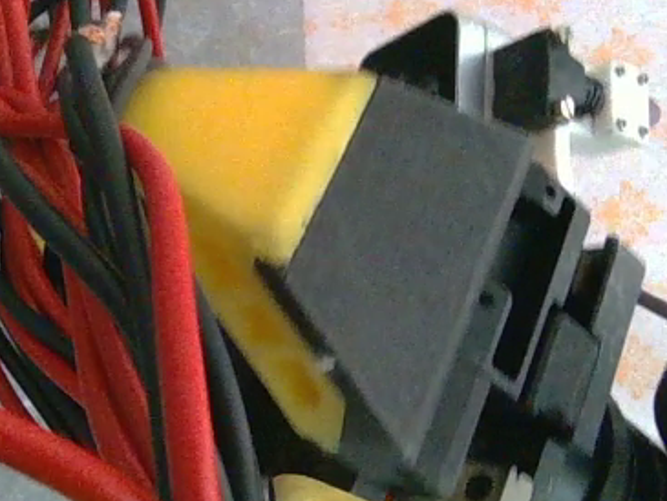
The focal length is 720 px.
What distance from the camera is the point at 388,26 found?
745 millimetres

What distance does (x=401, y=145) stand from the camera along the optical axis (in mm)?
109

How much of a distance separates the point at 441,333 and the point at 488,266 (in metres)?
0.01

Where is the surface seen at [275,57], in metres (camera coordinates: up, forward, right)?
(0.157, 0.585, -0.048)

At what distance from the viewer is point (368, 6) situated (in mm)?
749

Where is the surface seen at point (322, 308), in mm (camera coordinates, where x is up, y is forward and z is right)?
(-8, 98, -2)

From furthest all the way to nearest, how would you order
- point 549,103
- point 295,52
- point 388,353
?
point 295,52
point 549,103
point 388,353

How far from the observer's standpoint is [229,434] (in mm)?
71

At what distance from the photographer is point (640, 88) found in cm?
19.7

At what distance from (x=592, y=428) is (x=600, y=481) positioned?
4.0 centimetres

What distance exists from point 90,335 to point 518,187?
7.4cm

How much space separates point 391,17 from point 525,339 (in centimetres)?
66.5

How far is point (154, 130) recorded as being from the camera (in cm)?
10.5

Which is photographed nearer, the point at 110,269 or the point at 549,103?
the point at 110,269

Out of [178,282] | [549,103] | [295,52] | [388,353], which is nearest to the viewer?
[178,282]

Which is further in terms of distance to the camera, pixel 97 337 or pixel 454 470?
pixel 454 470

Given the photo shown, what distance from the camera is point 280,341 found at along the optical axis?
106mm

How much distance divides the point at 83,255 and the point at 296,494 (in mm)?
39

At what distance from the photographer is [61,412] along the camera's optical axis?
0.10 meters

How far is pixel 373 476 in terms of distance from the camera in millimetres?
122

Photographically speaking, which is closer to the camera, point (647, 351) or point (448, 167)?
point (448, 167)

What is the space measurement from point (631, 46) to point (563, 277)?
0.64 meters

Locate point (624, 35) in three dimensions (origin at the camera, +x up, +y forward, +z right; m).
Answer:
(0.197, 0.702, 0.263)
